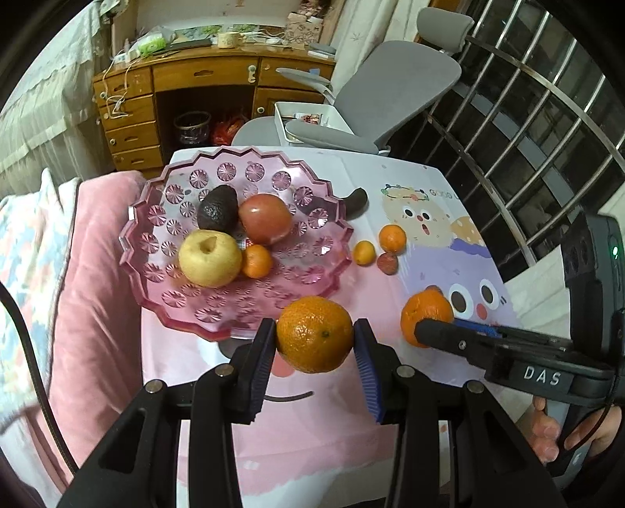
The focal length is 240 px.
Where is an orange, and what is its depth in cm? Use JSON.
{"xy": [315, 339], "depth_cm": 10.6}
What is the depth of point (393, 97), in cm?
55.7
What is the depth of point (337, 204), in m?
0.302
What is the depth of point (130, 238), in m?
0.218
